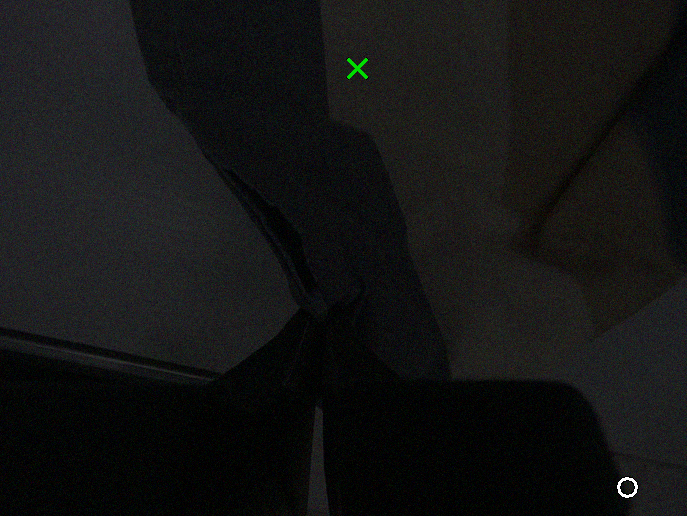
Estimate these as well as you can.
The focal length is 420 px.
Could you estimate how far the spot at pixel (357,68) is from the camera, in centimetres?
Approx. 23.3 cm.
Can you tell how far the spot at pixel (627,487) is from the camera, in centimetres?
Approx. 38.1 cm.
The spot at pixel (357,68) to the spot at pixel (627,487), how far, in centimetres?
Approx. 43.0 cm.
